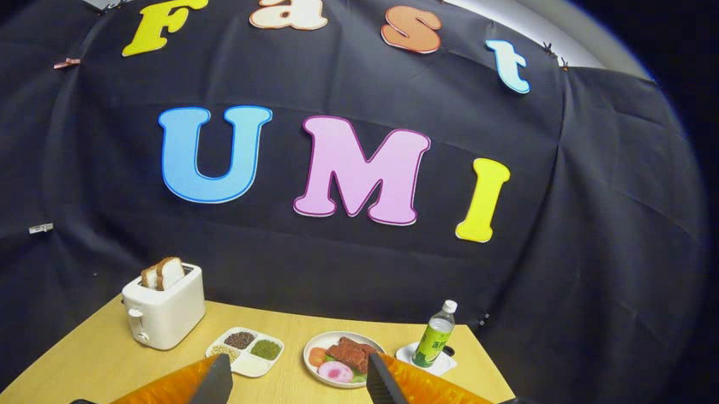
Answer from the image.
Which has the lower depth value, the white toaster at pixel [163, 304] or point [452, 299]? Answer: The white toaster at pixel [163, 304].
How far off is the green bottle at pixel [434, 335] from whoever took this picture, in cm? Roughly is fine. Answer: About 52 cm.
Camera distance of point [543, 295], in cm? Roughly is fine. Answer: About 83 cm.
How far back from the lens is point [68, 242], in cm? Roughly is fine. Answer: About 59 cm.
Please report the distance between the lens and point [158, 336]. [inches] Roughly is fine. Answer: About 17 in.
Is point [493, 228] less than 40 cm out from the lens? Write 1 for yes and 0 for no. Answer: 0
